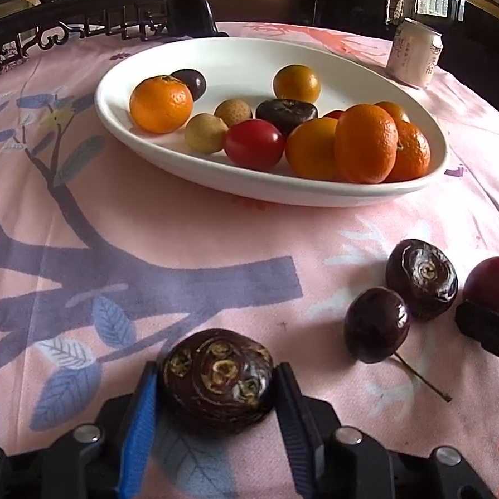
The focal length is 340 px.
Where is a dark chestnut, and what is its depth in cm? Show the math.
Location: (215, 388)
Opposite edges: (160, 379), (270, 383)
Size in pixels = √((270 - 160)² + (383 - 379)²) = 110 px
Actual size ≈ 3.6 cm
Depth = focal length · actual size / size in pixels = 340 · 3.6 / 110 = 11.1 cm
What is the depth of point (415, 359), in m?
0.133
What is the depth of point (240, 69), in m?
0.275
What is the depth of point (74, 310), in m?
0.140
